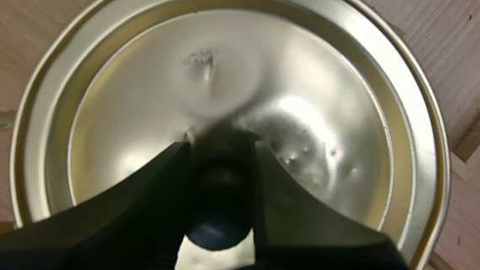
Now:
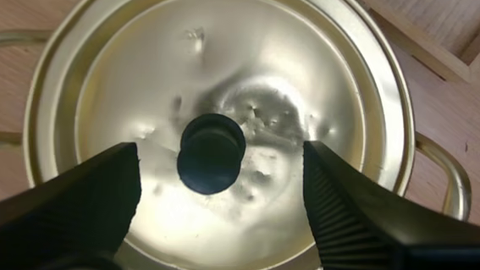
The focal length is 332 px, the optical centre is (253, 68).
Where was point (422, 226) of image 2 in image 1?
on the gripper
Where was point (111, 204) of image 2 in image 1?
on the gripper
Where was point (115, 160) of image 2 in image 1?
on the gripper
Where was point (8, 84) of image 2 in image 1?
out of view
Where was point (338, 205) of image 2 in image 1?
on the gripper
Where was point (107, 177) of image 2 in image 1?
on the gripper
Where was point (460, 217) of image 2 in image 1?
out of view
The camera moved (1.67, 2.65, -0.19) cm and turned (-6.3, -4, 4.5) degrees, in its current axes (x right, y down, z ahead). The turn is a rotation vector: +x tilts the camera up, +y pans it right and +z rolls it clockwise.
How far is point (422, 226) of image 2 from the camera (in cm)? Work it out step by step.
Match in image 1: it moves with the camera, so can't triangulate
Depth by eye ≈ 6.1 cm
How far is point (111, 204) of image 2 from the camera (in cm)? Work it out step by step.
Match in image 1: it moves with the camera, so can't triangulate
Depth by eye ≈ 10.4 cm
